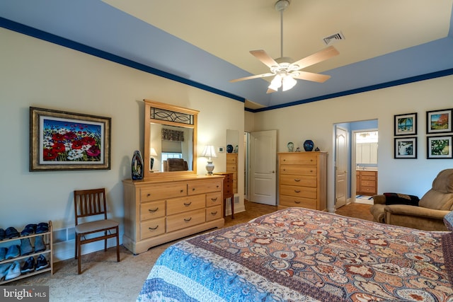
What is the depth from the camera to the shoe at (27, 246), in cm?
214.8
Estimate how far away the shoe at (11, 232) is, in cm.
209.8
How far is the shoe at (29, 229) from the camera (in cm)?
220.1
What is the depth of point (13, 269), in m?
2.035
